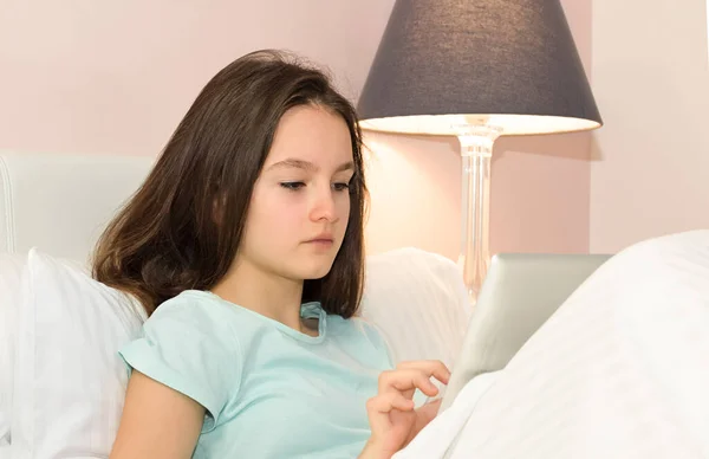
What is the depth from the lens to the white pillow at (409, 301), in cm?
151.6
